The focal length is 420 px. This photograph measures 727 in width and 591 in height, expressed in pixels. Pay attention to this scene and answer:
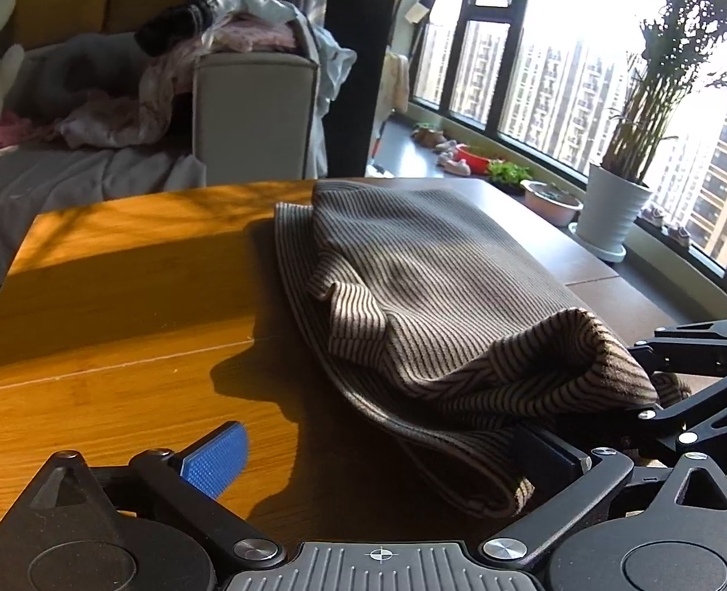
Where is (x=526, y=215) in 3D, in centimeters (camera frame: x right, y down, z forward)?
(21.3, -10.7, 52.3)

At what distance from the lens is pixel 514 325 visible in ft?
0.817

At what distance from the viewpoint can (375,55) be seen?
1.284 meters

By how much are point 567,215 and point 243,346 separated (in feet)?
7.191

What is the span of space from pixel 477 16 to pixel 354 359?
3.600 metres

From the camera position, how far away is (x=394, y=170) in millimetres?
2451

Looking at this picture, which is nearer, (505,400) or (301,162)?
(505,400)

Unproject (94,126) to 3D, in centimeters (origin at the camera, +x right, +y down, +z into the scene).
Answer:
(-60.4, -38.8, 75.9)

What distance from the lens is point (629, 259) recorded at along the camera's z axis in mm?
1843

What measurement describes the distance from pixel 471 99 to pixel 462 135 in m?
0.356

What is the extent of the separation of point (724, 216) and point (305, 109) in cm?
201.2

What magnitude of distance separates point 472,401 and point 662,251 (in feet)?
7.033

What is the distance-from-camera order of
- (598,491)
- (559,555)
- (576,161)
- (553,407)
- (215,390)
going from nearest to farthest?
(559,555)
(598,491)
(553,407)
(215,390)
(576,161)

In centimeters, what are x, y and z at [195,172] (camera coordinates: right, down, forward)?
(-32.9, -24.4, 76.6)

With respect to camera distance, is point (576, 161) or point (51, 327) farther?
point (576, 161)

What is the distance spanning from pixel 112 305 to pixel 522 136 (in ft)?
9.944

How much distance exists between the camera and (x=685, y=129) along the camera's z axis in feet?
5.239

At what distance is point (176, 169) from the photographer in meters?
0.748

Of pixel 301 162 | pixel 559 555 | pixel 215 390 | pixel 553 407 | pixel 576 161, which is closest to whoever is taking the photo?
pixel 559 555

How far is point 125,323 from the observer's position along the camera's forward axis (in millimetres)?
251

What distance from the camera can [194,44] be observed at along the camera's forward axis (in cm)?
68.1

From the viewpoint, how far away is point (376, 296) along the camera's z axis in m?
0.254
